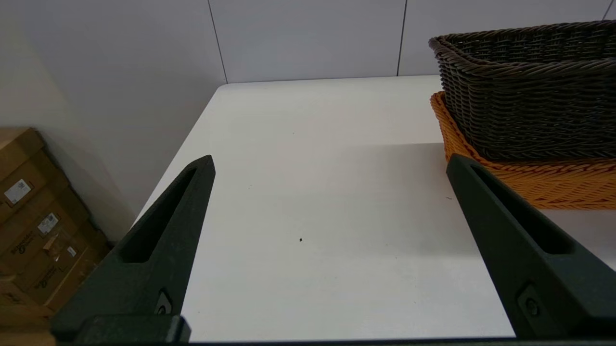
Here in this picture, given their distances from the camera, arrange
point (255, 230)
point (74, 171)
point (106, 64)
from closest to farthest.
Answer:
1. point (255, 230)
2. point (106, 64)
3. point (74, 171)

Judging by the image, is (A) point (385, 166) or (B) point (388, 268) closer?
(B) point (388, 268)

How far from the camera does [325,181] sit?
0.45 m

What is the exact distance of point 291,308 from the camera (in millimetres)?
302

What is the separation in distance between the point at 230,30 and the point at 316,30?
0.18 meters

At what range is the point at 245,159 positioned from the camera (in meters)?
0.49

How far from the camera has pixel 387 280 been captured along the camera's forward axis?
12.63 inches

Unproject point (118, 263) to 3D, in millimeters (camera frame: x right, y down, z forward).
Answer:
(-46, 21, 73)

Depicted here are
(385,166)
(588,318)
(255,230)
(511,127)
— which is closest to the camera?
(588,318)

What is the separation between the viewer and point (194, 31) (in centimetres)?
66.3

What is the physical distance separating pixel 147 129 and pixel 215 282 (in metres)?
0.65

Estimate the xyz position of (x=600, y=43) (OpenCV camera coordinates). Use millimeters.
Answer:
(381, -178, 409)

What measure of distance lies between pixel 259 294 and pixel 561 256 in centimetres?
28.8

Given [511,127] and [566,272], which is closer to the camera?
[566,272]

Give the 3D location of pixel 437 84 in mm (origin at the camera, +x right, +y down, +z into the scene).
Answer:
(272, -202, 674)

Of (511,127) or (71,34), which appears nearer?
(511,127)

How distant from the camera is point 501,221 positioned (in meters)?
0.09

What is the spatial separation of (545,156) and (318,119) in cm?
35.9

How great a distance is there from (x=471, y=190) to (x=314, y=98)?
57.4cm

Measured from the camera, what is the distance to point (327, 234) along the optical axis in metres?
0.37

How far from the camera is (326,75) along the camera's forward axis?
2.370ft

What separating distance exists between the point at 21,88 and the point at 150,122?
331 millimetres

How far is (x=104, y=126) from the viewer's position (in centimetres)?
83.0
